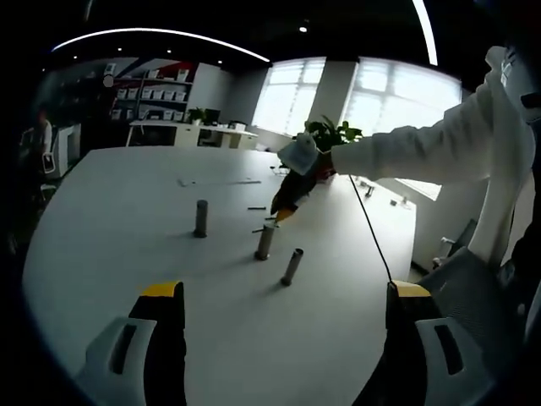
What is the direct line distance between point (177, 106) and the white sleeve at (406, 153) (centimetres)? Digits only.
570.0
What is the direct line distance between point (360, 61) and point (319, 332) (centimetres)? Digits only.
347.5
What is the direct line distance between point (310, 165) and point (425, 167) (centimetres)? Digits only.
22.3
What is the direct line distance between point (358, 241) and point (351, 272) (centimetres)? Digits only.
15.0
